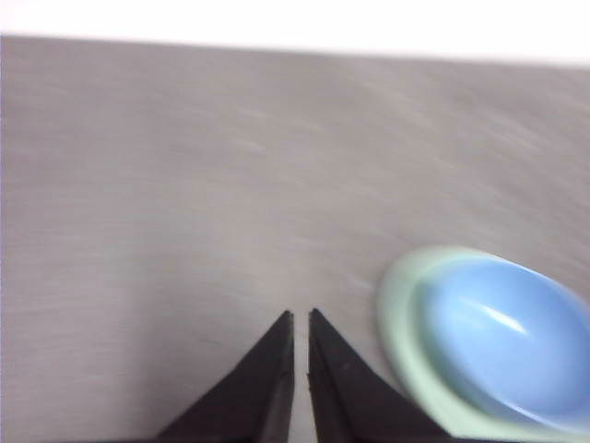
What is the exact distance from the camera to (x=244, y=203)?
0.452 meters

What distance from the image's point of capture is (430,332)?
35.5cm

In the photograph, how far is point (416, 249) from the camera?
444 millimetres

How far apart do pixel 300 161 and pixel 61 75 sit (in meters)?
0.351

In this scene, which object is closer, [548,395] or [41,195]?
[548,395]

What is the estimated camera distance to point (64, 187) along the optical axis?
0.425m

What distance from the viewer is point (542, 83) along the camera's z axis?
0.824m

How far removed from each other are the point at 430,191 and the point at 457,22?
0.427 m

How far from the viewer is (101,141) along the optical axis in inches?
19.15

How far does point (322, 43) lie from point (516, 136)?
356 mm

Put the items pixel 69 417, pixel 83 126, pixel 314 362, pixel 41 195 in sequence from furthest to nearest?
pixel 83 126
pixel 41 195
pixel 69 417
pixel 314 362

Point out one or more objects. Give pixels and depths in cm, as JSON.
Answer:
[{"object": "bowl", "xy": [512, 341], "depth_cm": 37.5}]

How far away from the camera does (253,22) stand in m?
0.679

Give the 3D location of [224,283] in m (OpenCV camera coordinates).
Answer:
(-0.069, 0.055, 0.374)

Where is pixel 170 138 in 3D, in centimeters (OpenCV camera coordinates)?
(-16.1, -10.1, 51.1)

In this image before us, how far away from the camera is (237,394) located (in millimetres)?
79

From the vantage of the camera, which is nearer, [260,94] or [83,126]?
[83,126]

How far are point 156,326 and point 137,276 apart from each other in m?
0.054
